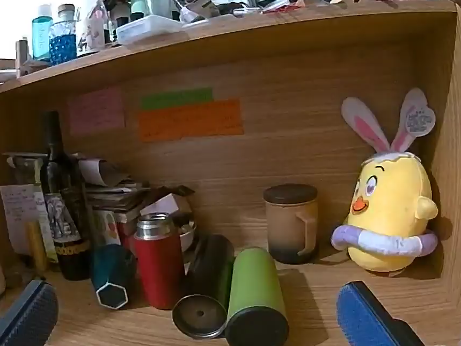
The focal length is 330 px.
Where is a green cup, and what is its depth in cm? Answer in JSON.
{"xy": [257, 326], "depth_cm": 31.3}
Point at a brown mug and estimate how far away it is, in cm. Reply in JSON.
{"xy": [290, 204], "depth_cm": 49.9}
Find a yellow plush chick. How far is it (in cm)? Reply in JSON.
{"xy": [391, 202], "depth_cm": 39.0}
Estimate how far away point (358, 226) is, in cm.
41.8
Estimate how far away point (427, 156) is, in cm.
43.7
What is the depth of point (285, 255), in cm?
52.4
